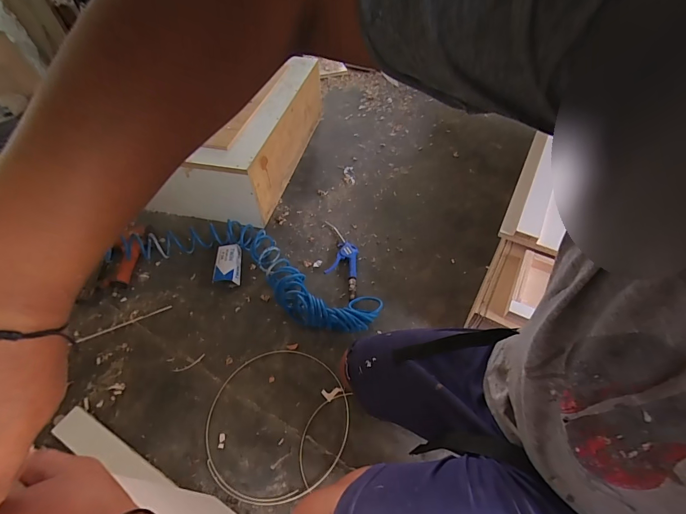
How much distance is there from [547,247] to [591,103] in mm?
648

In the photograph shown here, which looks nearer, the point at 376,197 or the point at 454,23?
the point at 454,23

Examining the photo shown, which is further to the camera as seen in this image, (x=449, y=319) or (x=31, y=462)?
(x=449, y=319)

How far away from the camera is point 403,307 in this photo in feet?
2.97

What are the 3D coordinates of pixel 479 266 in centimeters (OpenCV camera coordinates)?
(39.5, 2.7, 100.1)

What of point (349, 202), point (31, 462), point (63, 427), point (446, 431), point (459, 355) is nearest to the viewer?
point (31, 462)

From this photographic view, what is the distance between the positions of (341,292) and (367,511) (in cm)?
64.7

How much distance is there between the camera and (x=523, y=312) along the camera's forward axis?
2.196 feet

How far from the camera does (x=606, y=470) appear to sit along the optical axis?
0.23 meters

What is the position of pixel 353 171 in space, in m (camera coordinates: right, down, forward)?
(0.037, -0.312, 1.256)

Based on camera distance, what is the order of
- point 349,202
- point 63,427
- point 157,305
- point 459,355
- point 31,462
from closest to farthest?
point 31,462, point 459,355, point 63,427, point 157,305, point 349,202

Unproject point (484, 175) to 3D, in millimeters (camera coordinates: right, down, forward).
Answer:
(508, -295, 1241)

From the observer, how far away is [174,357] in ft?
2.71

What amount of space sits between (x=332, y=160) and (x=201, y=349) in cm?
81.5

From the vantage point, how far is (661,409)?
0.20 metres

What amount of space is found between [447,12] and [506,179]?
3.870 feet

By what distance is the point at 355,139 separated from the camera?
54.27 inches

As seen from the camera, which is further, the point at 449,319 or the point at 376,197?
the point at 376,197

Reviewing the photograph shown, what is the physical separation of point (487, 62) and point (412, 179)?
1.10m

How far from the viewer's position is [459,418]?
0.47 m

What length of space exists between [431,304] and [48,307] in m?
0.84

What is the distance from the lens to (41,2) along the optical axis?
1.12 meters

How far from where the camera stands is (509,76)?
184 mm
